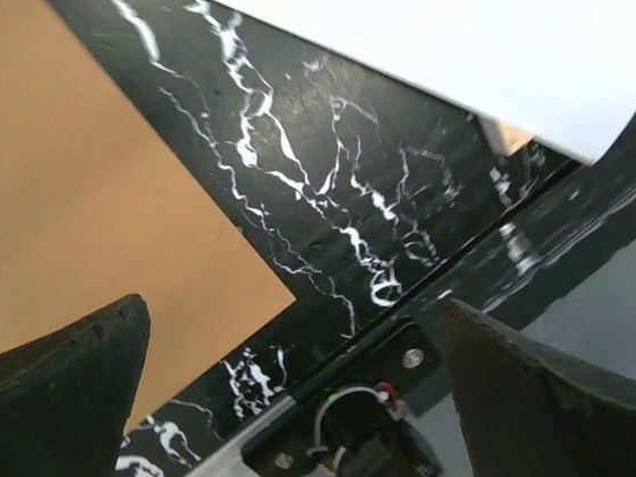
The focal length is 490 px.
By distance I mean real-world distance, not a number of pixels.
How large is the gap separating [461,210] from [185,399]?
276 millimetres

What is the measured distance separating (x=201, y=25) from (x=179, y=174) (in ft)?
0.309

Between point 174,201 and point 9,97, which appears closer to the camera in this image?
point 9,97

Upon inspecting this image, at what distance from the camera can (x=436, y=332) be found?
460mm

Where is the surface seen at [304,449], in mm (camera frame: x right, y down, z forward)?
(-13, 198, 454)

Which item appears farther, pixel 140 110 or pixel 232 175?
pixel 232 175

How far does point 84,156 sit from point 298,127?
0.465 ft

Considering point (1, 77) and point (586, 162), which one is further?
point (586, 162)

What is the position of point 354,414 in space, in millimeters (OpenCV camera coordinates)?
(30, 144, 400)

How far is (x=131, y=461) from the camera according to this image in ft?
1.291

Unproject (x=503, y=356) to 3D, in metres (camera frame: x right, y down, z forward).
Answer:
(0.039, 0.025, 0.104)

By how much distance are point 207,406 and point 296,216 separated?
17.6 cm

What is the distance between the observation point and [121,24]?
0.930ft

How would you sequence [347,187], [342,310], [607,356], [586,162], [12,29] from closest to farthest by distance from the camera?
[12,29]
[347,187]
[342,310]
[586,162]
[607,356]

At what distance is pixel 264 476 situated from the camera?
44.9 centimetres

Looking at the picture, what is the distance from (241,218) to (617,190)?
1.181 feet

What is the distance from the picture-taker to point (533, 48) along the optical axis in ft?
1.251

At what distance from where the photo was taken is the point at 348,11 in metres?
0.326

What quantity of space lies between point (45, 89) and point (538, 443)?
304 mm

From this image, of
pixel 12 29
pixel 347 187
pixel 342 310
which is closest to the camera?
pixel 12 29

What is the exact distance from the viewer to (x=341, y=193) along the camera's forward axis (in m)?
0.373

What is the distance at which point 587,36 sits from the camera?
0.393m

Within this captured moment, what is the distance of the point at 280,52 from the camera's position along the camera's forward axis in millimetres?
320
